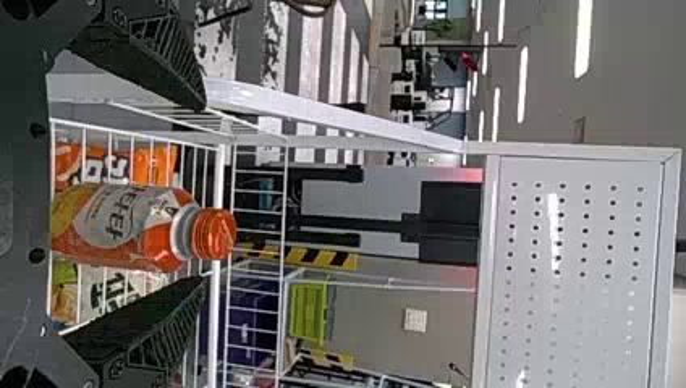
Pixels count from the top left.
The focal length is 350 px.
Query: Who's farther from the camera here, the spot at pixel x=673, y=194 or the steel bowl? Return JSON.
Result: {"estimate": null}
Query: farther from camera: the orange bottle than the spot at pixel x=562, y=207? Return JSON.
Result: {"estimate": false}
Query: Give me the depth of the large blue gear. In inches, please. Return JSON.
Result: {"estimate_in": null}
